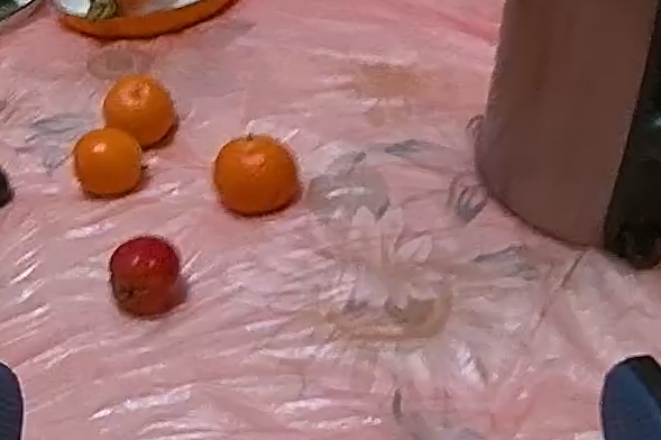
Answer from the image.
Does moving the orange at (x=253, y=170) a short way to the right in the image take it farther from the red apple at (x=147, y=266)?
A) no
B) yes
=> B)
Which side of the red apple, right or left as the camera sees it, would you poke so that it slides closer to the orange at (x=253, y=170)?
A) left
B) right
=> A)
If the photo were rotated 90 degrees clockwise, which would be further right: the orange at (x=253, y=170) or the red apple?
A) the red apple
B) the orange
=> B)
